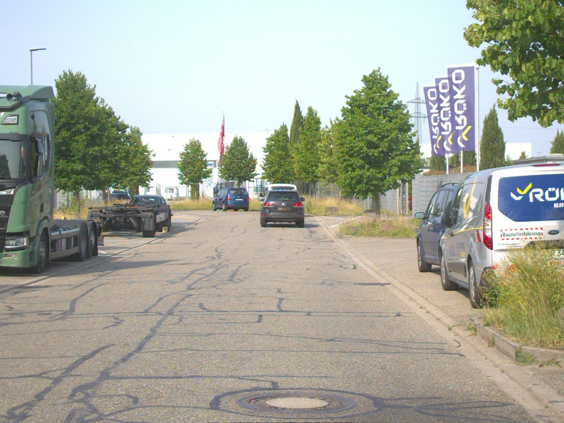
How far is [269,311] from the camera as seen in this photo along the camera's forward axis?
51.0ft

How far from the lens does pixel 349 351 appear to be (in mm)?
11538

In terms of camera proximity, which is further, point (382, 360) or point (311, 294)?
point (311, 294)

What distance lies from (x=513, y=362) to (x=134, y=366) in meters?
3.33

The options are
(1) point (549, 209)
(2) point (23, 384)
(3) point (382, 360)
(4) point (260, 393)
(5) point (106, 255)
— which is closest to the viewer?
(4) point (260, 393)

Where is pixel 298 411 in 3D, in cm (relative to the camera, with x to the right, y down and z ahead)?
(12, 137, 833)

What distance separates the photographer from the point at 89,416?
26.5ft

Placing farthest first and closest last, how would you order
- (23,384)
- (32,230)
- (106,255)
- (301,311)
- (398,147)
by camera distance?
(398,147)
(106,255)
(32,230)
(301,311)
(23,384)

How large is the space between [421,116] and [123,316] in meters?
28.5

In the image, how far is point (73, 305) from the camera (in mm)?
16841

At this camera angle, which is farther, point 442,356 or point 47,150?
point 47,150

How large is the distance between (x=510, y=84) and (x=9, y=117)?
561 inches

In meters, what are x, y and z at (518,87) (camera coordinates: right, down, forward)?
(2.23, -1.16, 11.39)

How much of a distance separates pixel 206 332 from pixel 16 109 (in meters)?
11.9

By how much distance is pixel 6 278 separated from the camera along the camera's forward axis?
22.5m

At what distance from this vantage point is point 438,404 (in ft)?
28.4

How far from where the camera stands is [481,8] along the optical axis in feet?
38.9

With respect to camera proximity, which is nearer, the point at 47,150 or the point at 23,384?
the point at 23,384

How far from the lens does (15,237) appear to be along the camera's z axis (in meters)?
23.4

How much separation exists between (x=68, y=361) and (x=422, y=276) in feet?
38.6

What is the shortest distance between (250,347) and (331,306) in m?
4.87

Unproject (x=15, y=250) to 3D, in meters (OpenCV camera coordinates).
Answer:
(-5.17, 0.76, 23.45)

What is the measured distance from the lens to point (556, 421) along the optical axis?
8102 mm
